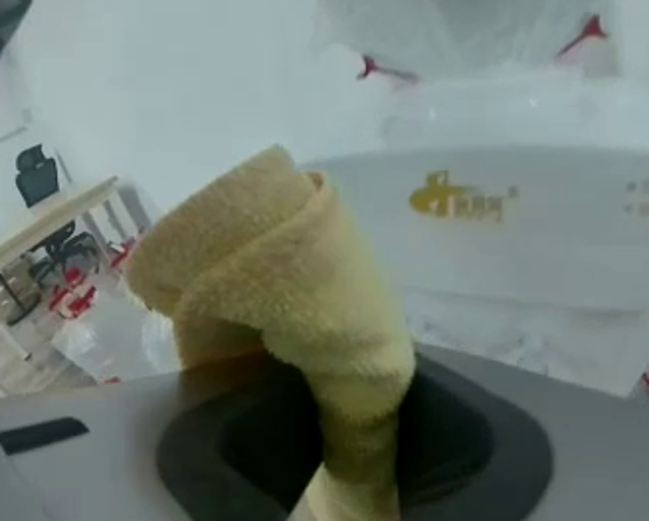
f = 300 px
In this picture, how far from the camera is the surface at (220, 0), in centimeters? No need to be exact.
45cm
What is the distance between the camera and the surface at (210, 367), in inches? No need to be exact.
4in
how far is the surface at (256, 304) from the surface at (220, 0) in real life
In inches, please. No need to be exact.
26in
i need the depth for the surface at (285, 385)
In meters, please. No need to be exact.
0.08m
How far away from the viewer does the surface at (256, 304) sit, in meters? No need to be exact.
0.08m
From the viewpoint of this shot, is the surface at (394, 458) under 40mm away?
No
